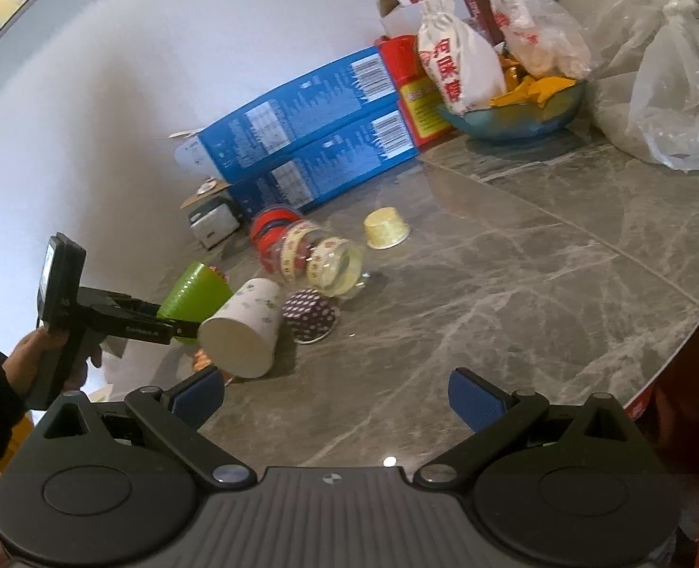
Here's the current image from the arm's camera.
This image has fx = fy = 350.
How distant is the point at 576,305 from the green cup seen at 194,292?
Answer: 36.6cm.
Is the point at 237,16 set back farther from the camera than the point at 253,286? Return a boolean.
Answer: True
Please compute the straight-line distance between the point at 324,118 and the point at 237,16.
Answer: 39.5cm.
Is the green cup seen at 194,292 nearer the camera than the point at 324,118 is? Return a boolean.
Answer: True
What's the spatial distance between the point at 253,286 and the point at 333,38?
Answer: 65.3cm.
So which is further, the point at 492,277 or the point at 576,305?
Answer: The point at 492,277.
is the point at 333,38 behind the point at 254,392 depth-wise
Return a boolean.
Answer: True
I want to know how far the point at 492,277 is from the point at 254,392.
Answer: 22.6cm.
